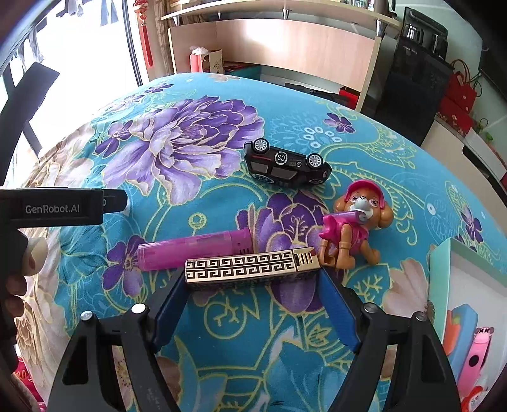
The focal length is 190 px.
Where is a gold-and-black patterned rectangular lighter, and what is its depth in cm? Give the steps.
Location: (250, 269)
Edges: (250, 253), (253, 281)
Apparent size = sqrt((253 - 250)**2 + (281 - 253)**2) = 28 px
True size ~ 1.6 cm
Distance = focal length * true size / apparent size = 190 * 1.6 / 28 = 10.9 cm
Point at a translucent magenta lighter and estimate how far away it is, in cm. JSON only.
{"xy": [193, 250], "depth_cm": 12.2}
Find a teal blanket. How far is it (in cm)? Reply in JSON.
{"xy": [222, 333], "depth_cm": 10.1}
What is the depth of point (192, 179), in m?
0.166
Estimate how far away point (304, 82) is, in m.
1.217
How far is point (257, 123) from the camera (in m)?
0.215
